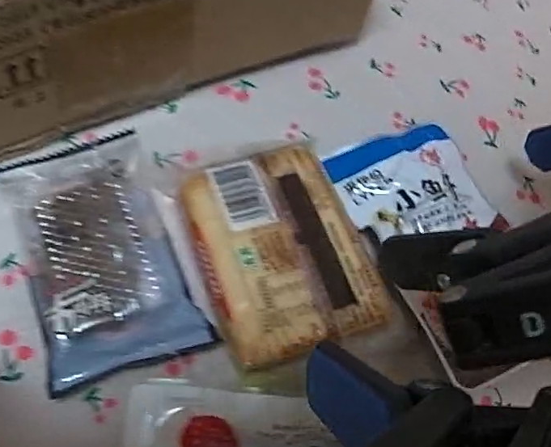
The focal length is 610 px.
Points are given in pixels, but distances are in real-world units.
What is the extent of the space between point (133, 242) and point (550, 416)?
0.477ft

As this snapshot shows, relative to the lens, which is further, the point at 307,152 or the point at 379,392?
the point at 307,152

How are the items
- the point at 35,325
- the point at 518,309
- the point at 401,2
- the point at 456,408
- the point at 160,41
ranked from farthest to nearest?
the point at 401,2, the point at 160,41, the point at 35,325, the point at 518,309, the point at 456,408

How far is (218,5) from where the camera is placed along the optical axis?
20.9 centimetres

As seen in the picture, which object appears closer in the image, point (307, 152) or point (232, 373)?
point (232, 373)

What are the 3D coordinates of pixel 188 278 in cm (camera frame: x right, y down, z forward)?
(-2.9, 1.8, 20.0)

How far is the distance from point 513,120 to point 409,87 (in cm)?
5.9

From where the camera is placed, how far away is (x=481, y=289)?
0.126 m

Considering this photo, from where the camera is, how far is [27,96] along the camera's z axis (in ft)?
0.638

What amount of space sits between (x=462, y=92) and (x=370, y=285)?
134 millimetres

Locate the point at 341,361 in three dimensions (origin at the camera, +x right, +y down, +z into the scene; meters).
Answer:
(0.015, 0.030, 0.128)

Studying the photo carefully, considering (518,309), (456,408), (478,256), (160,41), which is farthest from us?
(160,41)

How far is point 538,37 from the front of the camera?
330 mm

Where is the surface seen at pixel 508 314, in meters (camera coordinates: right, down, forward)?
(0.051, 0.019, 0.122)

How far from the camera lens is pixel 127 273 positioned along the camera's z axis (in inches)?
7.48

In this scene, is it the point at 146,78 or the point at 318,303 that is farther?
the point at 146,78

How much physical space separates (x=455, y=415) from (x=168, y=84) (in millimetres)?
181

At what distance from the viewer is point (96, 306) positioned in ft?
0.597

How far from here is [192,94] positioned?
24.9 centimetres

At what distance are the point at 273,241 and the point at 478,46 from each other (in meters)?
0.187

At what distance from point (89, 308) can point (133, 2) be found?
10.1 centimetres

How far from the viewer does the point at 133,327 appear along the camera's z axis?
18.4 centimetres

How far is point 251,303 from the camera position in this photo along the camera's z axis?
19.1cm
